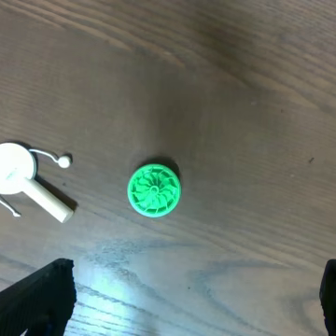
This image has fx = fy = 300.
Give the distance from the end effector fingertips to the green round toy seen at (155,189). No need to be exact.

About 21 cm

